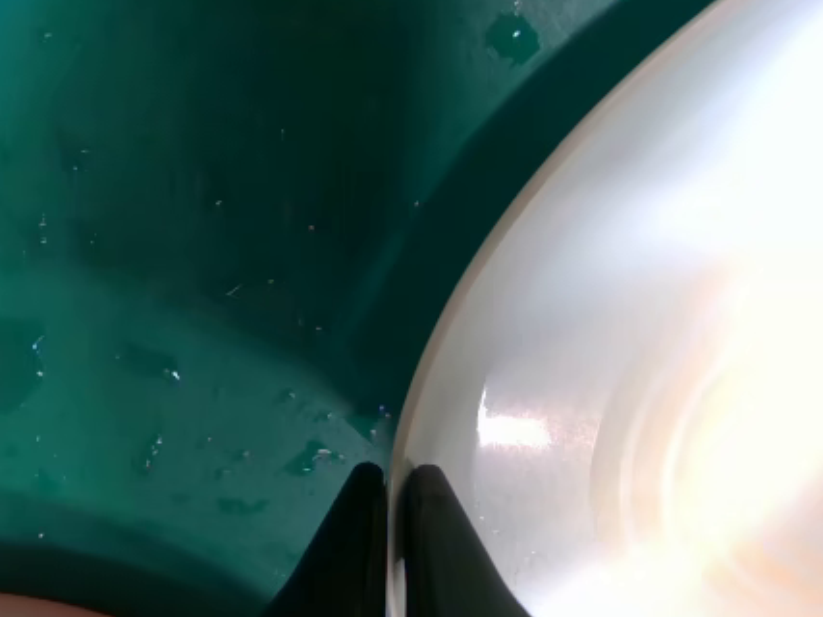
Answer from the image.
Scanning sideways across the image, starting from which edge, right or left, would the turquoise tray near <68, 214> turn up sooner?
Left

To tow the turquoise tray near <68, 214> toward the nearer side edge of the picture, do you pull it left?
Yes

